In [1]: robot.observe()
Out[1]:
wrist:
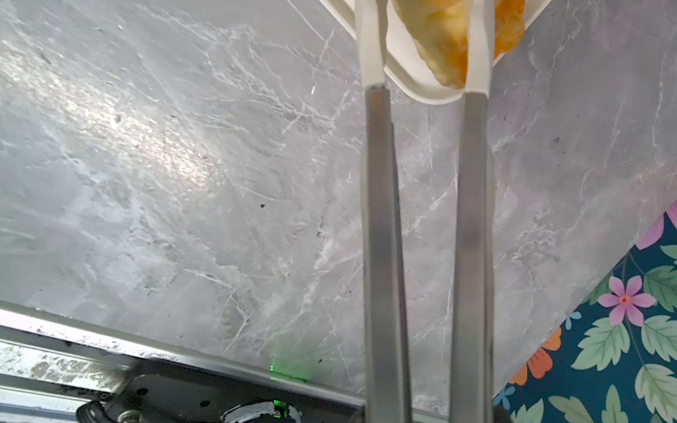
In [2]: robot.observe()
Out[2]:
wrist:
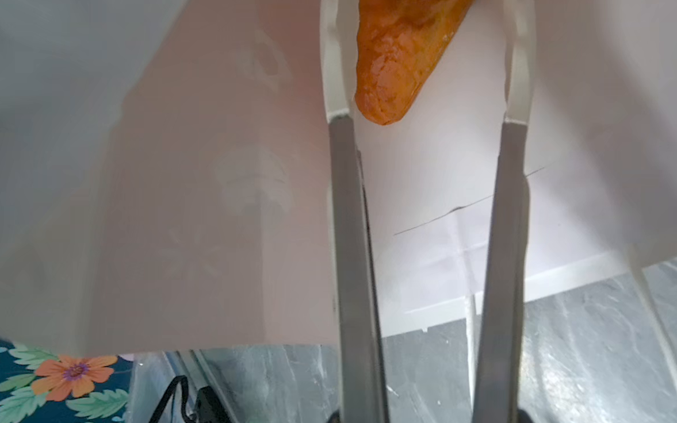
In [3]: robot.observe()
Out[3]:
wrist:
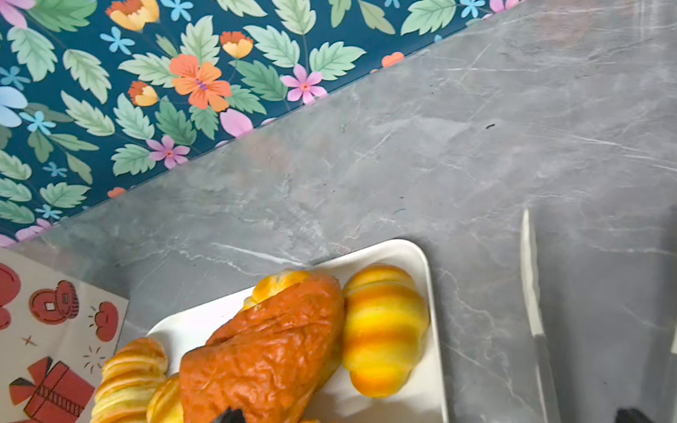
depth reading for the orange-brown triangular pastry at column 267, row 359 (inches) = 9.3
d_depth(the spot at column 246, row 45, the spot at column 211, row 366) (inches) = 11.8
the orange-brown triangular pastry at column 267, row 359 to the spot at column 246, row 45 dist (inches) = 16.8
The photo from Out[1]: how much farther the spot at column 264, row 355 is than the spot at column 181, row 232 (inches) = 2.3
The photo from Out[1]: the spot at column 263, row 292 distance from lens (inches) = 10.8
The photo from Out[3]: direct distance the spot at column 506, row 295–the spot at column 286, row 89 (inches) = 17.1
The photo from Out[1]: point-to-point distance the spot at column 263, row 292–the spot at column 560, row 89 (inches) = 9.7
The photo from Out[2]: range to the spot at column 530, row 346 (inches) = 6.8
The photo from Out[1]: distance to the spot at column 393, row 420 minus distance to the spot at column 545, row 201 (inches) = -8.8
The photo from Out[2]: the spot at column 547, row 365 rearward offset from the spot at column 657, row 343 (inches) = 1.4
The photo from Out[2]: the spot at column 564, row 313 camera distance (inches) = 6.3
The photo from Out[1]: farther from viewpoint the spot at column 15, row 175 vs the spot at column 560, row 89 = spot at column 560, row 89
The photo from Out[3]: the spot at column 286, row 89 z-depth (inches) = 23.0
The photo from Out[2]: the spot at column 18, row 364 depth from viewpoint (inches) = 23.5
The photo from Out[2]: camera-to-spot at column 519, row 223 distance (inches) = 3.4
